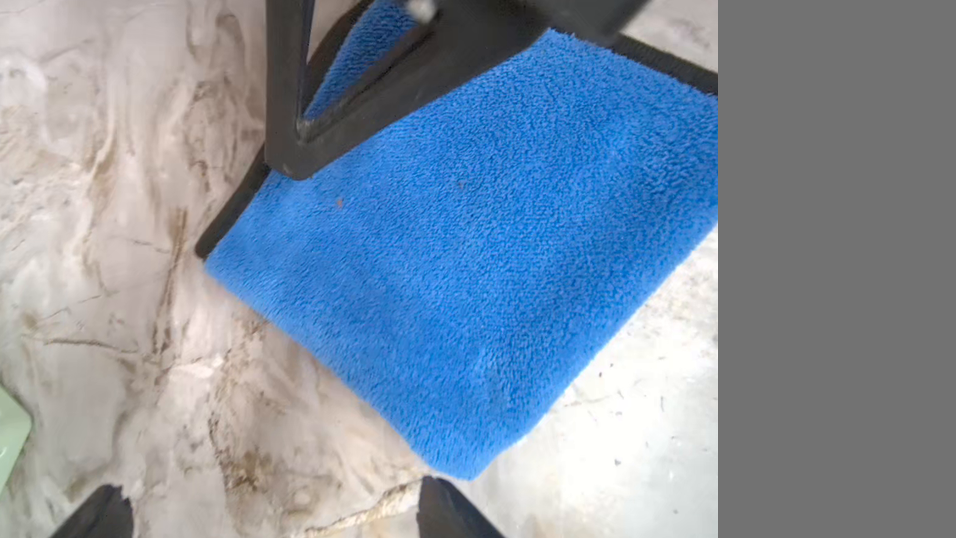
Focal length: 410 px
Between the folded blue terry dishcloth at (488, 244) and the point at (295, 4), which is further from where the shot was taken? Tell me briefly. It's the folded blue terry dishcloth at (488, 244).
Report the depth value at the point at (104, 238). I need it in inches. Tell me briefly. Approximately 8.4 inches.
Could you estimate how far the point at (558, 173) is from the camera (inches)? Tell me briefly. Around 6.5 inches.
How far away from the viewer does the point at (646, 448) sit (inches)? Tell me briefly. Approximately 7.1 inches.
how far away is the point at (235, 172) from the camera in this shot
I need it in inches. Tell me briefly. 8.0 inches from the camera.
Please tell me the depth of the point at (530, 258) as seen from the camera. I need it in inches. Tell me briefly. Looks like 6.5 inches.
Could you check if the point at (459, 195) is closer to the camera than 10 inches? yes
